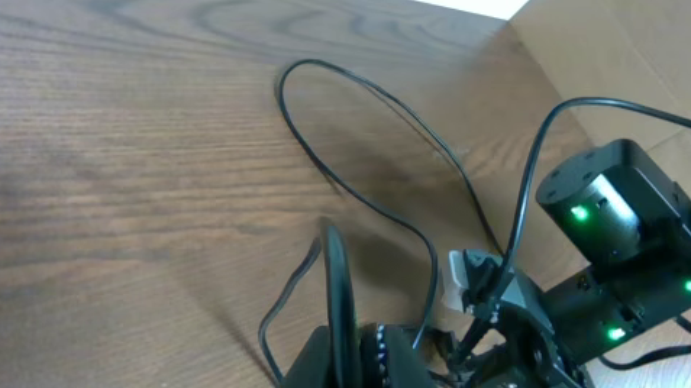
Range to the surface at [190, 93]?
442 mm
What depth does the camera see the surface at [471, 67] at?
830 mm
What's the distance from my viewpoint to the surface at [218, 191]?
405 mm
